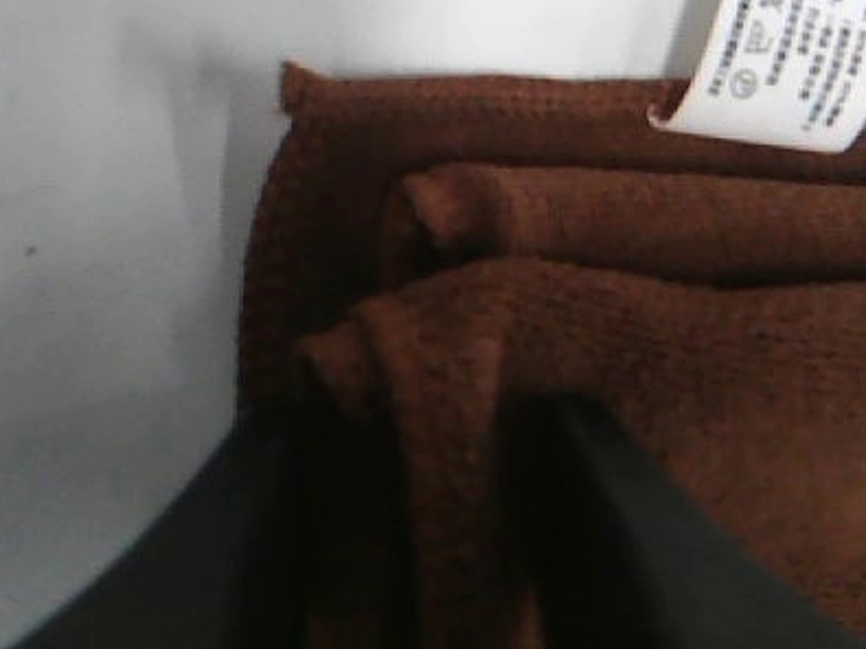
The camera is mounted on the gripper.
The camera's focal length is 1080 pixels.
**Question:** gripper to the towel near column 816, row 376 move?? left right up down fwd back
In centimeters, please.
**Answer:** right: 4.6, up: 0.8, forward: 0.8

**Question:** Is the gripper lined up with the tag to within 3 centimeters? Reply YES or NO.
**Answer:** NO

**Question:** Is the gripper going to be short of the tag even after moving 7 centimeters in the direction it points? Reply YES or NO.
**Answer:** NO

